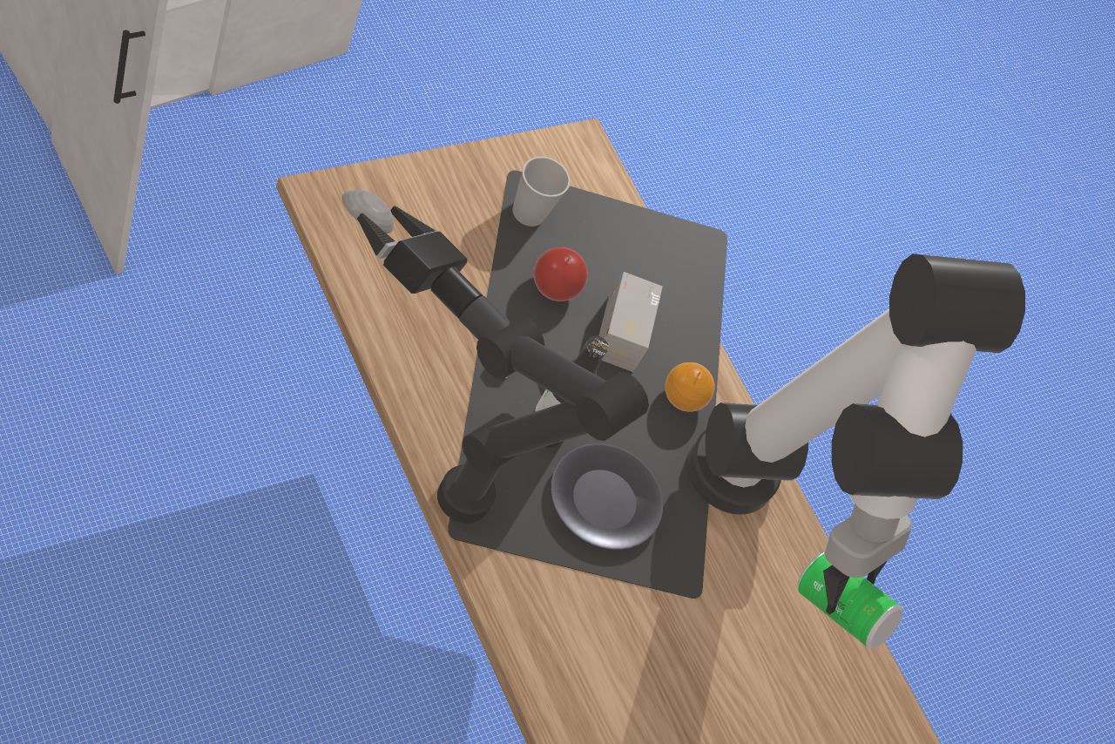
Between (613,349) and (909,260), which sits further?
(613,349)

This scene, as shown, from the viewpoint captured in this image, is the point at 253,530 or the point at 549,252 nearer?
the point at 549,252

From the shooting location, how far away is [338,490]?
3.025 m

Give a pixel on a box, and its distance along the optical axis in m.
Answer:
(630, 320), 2.509 m

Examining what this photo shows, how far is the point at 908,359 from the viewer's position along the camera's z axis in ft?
6.325

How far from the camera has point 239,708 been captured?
108.91 inches

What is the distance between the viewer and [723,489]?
96.26 inches

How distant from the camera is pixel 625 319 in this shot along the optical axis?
2.507 meters

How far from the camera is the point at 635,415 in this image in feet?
6.470

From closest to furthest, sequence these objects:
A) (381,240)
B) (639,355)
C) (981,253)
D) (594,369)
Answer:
(381,240)
(594,369)
(639,355)
(981,253)

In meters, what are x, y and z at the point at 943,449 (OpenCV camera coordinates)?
(0.440, 0.088, 1.935)

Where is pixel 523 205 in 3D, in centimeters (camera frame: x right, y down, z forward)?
(-5.2, -25.4, 259.3)

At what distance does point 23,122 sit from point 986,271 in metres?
2.026

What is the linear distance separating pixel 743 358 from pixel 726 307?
0.122 m

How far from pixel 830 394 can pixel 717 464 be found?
30.4cm

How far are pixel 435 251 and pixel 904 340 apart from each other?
597 mm

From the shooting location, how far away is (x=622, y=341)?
2.491m

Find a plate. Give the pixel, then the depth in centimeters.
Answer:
(606, 497), 241.6 centimeters

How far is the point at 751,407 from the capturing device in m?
2.403
